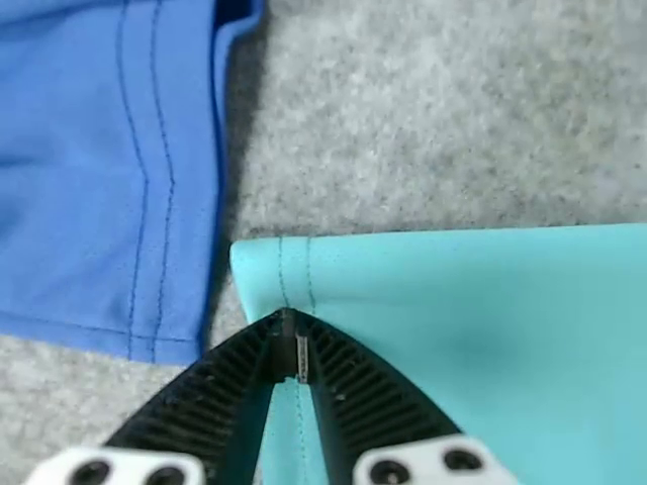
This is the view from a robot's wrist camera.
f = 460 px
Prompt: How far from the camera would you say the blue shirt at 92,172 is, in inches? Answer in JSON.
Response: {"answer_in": 4.3}

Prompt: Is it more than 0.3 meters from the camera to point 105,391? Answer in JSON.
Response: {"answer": false}

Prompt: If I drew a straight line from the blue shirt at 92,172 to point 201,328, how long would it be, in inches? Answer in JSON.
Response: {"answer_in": 1.8}

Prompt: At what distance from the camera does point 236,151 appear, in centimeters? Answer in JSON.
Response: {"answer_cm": 11.2}

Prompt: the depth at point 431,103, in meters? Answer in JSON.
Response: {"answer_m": 0.108}

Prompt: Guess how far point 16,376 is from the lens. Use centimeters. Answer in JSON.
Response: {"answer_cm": 13.0}

